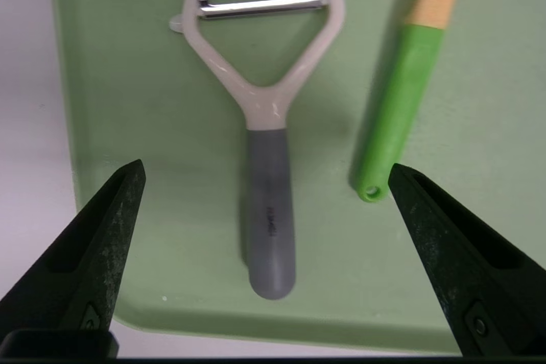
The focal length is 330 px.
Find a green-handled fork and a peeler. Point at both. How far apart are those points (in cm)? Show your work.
Green-handled fork: at (397, 114), depth ≈ 13.7 cm
Peeler: at (269, 216), depth ≈ 14.6 cm
Difference across the image ≈ 6.9 cm
Depth difference = 14.6 − 13.7 = 0.9 cm
Total distance = √(difference across the image² + depth difference²) = √(6.9² + 0.9²) = 7.0 cm
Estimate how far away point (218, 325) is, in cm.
18.8
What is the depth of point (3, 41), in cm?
15.0
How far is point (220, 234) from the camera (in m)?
0.173
